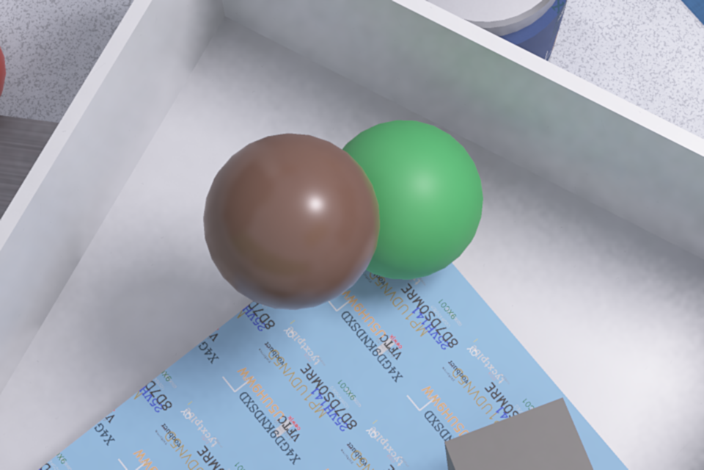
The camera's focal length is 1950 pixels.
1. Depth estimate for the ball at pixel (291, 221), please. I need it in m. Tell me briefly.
0.733 metres, roughly.
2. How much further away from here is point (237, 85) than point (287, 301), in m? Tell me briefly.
Roughly 0.142 metres farther from the camera.
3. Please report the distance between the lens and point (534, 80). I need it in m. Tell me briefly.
0.780 metres, roughly.
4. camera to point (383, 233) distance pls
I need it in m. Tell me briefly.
Maybe 0.788 metres.
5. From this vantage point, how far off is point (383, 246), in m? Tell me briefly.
0.791 metres, roughly.
